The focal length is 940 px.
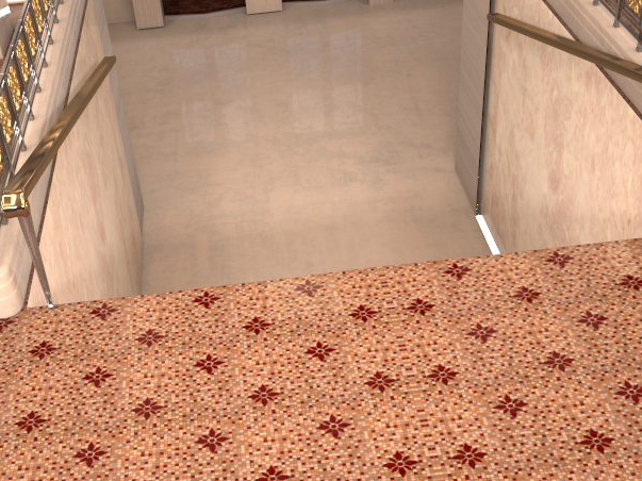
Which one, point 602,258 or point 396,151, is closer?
point 602,258

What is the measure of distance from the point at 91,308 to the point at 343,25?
463 inches

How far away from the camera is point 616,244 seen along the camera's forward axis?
5.36 m

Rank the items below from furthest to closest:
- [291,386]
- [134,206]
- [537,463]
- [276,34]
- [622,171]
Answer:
[276,34]
[134,206]
[622,171]
[291,386]
[537,463]

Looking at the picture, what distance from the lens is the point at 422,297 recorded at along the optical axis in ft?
16.6

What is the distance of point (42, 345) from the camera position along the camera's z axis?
488 cm

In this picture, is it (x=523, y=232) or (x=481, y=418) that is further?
(x=523, y=232)

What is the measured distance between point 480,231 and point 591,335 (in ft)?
20.3

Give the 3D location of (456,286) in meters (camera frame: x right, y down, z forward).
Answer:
(0.73, 0.25, 5.12)

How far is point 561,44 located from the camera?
7326 millimetres

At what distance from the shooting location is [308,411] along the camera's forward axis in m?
4.37

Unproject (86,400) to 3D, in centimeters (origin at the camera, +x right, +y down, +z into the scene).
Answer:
(-115, 78, 451)

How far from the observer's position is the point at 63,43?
769cm

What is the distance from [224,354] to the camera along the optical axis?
15.6 ft

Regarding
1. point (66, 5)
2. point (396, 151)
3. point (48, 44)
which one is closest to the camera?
point (48, 44)

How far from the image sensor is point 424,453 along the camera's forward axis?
412cm

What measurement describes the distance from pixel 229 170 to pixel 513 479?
8.81m

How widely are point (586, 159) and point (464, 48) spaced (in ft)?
12.0

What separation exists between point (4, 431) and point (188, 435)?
90cm

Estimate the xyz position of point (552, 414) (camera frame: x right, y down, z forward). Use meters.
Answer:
(1.06, 0.80, 4.28)

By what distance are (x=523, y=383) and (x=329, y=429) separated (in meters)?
0.96

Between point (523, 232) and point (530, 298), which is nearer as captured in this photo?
point (530, 298)

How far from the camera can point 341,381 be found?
14.9 feet
